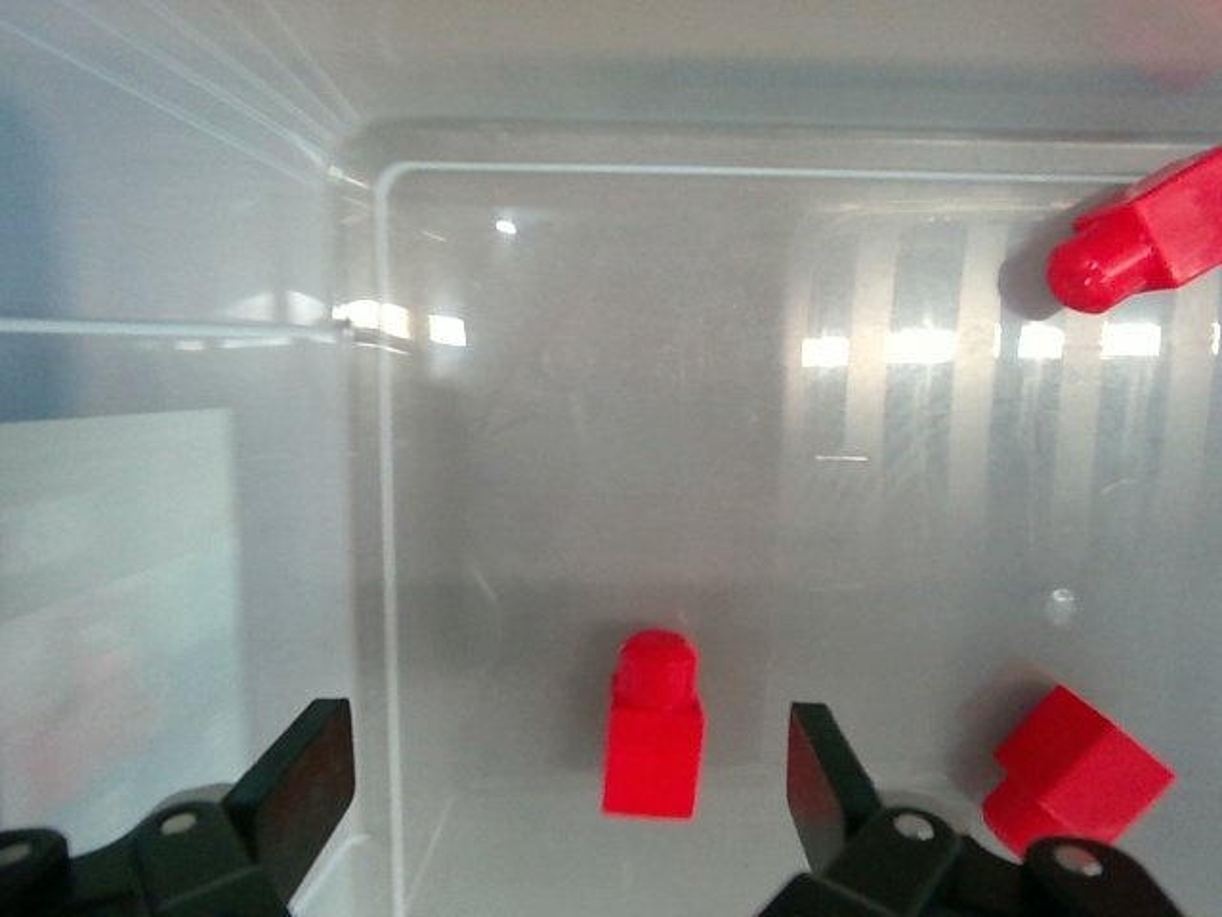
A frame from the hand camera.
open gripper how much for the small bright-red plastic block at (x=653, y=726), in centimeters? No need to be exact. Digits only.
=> 3
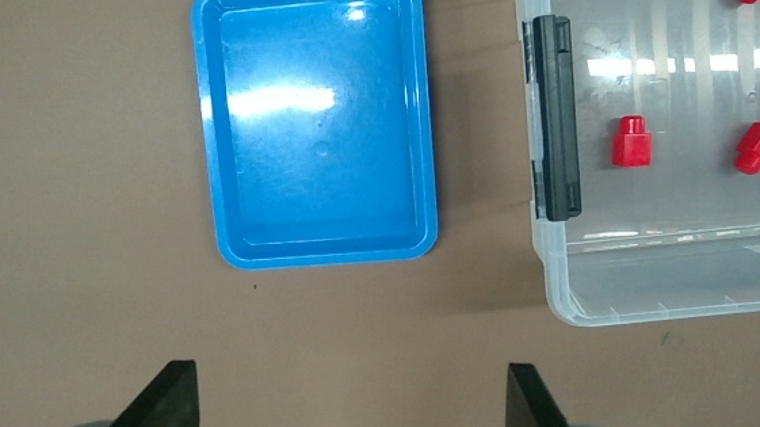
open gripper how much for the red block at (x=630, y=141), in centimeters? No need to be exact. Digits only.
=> 4
